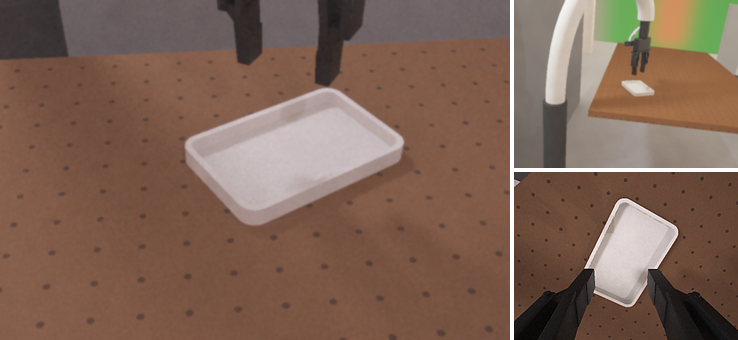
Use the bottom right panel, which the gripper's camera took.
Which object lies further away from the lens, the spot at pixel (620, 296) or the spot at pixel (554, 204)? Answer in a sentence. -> The more distant is the spot at pixel (620, 296).
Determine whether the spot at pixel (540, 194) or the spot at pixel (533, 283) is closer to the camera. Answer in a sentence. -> The spot at pixel (540, 194) sits closer.
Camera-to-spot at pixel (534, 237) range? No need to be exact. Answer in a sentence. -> I'd say 187mm.
